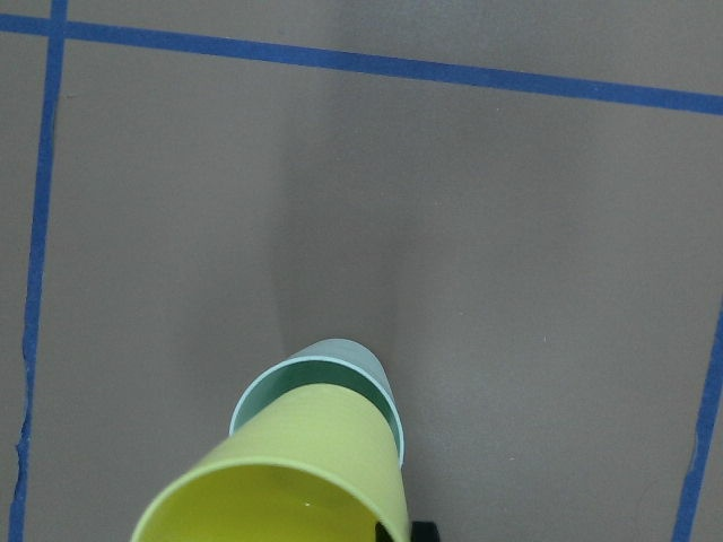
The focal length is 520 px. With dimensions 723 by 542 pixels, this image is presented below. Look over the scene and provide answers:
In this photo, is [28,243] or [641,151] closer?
[641,151]

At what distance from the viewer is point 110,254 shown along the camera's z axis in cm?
31.5

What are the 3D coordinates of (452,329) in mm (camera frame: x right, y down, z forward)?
(53, 35, 304)

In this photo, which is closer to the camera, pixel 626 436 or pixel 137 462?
pixel 626 436

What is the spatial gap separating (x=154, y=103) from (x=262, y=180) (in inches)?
3.08

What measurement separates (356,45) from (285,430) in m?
0.226

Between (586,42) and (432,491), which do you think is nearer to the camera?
(586,42)

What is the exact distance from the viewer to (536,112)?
29.1 centimetres

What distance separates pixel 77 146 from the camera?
1.020ft

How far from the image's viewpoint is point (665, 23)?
0.282 meters

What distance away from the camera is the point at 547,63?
28.8 cm

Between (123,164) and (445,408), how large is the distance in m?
0.240

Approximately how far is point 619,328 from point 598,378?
0.032 metres

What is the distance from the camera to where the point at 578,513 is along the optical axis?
0.309 m

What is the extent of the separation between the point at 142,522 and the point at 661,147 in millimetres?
301

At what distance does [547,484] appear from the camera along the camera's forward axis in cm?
30.8

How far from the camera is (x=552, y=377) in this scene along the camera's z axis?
0.303 m

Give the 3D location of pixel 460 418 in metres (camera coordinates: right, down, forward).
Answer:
(0.058, 0.088, 0.308)

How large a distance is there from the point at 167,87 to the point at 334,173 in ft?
0.362

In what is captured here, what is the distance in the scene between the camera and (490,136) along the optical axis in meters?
0.294

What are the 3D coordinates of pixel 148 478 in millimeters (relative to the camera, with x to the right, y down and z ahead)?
(-133, 131, 326)
